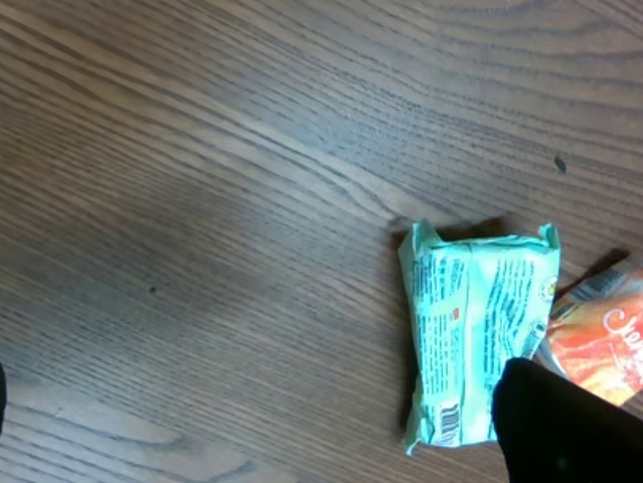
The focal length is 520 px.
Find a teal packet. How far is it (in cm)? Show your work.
Position in the image: (481, 282)
Opposite edges: (413, 337), (542, 337)
Size in pixels = 542 - 413 = 129 px
Physical size: about 6.0 cm
Depth = focal length * physical size / size in pixels = 520 * 6.0 / 129 = 24.2 cm
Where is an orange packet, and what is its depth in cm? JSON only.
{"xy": [629, 321], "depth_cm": 24.7}
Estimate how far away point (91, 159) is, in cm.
24.7
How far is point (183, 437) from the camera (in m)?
0.267
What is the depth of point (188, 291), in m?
0.258
